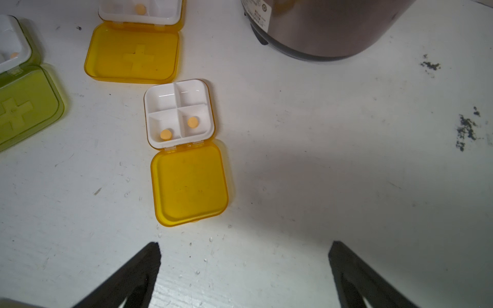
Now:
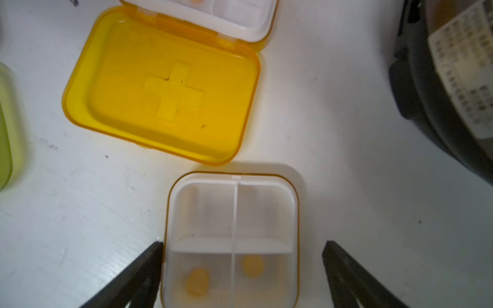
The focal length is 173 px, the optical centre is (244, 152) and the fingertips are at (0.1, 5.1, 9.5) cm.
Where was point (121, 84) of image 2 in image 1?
[111, 60]
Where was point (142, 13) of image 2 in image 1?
[115, 23]
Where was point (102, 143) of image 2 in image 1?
[106, 89]
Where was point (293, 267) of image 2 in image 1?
[208, 109]
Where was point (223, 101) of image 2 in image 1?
[164, 56]
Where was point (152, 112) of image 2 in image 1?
[129, 69]
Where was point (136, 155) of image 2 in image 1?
[125, 90]
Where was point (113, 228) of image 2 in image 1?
[119, 125]
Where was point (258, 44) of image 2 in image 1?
[177, 25]
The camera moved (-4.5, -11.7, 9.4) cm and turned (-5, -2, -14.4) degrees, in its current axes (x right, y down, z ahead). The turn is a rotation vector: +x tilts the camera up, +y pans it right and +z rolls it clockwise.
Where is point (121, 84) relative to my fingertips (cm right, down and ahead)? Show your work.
Same point in image 1: (111, 60)
Lens distortion: small, but non-square pixels can throw off triangulation
Depth by eye ≈ 10.5 cm
Right of the camera ≈ -7.5 cm
Down from the camera ≈ -3.8 cm
Offset = (right, down, depth) - fingertips = (-7.5, -3.8, 10.5) - (0.1, 5.1, 9.5) = (-7.6, -8.9, 1.0) cm
If I closed now, would that point be between the fingertips? no
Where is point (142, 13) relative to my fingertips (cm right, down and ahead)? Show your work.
Same point in image 1: (115, 23)
Lens distortion: small, but non-square pixels can throw off triangulation
Depth by eye ≈ 10.3 cm
Right of the camera ≈ -6.1 cm
Down from the camera ≈ -7.7 cm
Offset = (right, down, depth) - fingertips = (-6.1, -7.7, 10.3) - (0.1, 5.1, 9.5) = (-6.2, -12.8, 0.8) cm
If I closed now, would that point be between the fingertips? no
